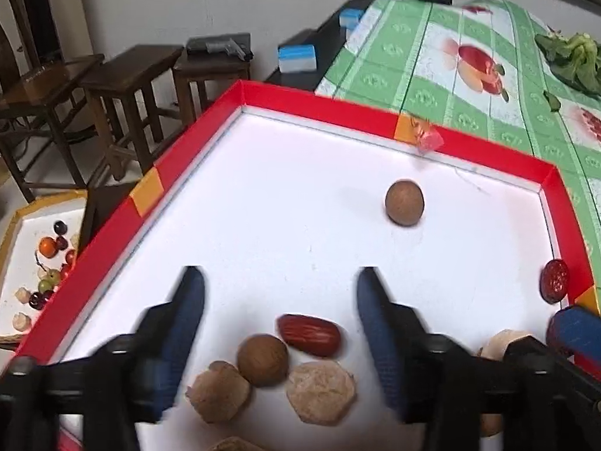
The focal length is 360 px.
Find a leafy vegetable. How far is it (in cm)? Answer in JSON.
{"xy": [577, 61], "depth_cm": 39.0}
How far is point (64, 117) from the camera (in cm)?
121.1
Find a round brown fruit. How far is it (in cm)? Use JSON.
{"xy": [402, 198], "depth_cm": 18.9}
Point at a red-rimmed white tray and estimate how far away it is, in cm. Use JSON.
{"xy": [270, 195], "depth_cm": 21.5}
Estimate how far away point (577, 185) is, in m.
0.236
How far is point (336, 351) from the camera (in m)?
0.136
